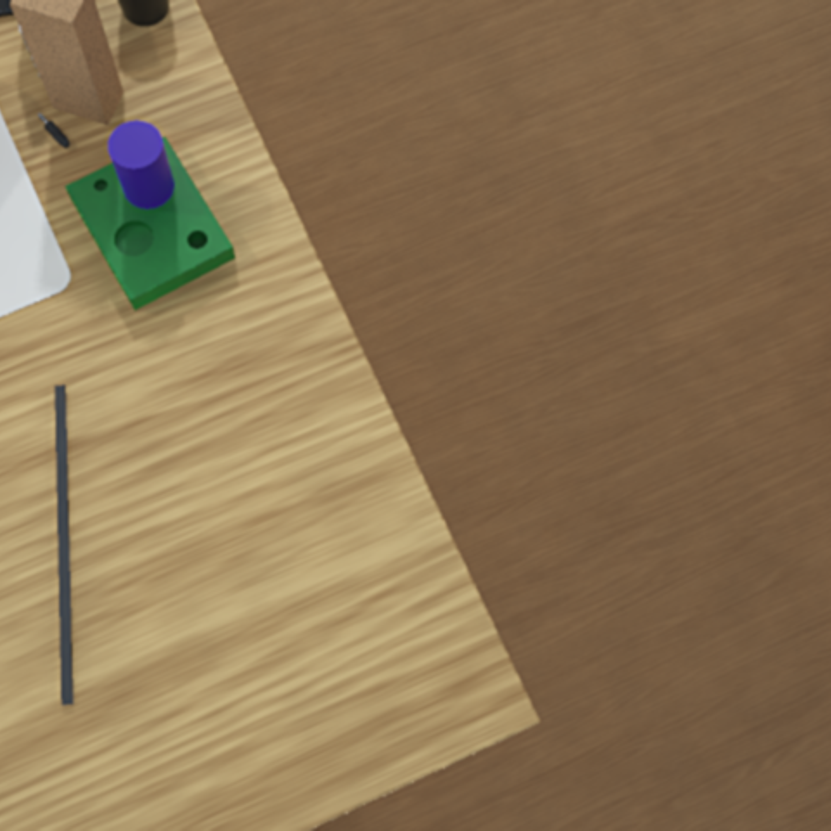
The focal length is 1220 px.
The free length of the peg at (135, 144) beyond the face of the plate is 2.7 inches.
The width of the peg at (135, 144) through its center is 1.7 inches.
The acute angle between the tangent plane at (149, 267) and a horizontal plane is 0°.
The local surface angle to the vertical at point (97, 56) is 0°.
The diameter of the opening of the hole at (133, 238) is 1.3 inches.
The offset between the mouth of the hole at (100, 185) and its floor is 0.3 inches.
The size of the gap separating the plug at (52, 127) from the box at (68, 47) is 0.5 inches.
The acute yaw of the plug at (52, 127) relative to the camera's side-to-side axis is 48°.
